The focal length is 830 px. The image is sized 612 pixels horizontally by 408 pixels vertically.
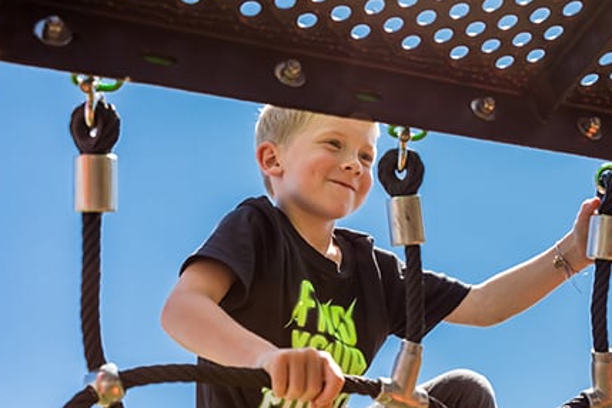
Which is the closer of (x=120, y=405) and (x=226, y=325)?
(x=120, y=405)

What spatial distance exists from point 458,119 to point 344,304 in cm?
77

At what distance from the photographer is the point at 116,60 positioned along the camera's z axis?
0.72 m

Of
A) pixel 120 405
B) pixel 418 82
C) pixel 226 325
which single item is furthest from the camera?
pixel 226 325

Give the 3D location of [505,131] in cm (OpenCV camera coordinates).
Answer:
(21, -7, 85)

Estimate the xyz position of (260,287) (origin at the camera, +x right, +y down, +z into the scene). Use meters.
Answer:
(-0.08, 0.14, 1.38)

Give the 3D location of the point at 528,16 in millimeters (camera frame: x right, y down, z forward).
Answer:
(210, -176, 782)

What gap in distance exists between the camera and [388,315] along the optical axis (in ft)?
5.29

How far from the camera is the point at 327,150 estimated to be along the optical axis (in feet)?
5.16

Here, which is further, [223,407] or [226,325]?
[223,407]

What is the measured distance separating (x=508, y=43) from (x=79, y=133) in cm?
41

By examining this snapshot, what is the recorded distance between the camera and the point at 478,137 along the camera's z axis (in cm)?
84

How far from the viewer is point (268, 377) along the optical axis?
2.42 ft

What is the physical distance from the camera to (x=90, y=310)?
0.68m

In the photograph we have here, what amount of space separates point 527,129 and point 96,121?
43 centimetres

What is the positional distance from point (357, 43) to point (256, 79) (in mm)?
104

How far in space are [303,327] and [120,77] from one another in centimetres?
78

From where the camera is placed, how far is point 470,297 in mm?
1652

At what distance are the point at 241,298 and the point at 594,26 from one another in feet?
2.38

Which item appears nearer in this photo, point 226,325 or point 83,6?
point 83,6

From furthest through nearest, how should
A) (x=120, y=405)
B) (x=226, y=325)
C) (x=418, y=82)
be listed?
(x=226, y=325) → (x=418, y=82) → (x=120, y=405)

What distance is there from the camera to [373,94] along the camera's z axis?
793mm

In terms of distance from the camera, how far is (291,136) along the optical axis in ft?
5.42
